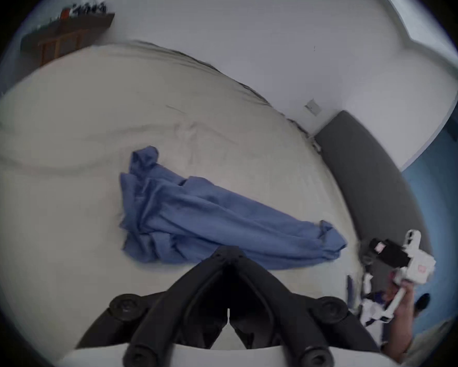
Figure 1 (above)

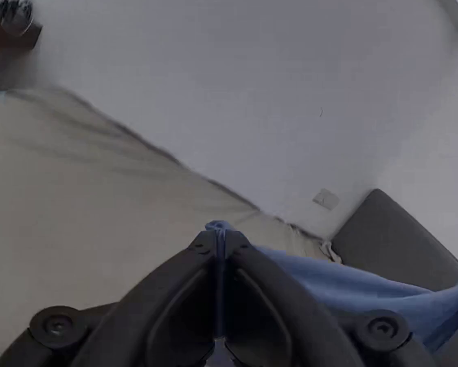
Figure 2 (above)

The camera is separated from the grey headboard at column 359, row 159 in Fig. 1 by 830mm.
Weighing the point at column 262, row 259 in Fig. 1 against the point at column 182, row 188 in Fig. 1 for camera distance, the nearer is the point at column 182, row 188 in Fig. 1.
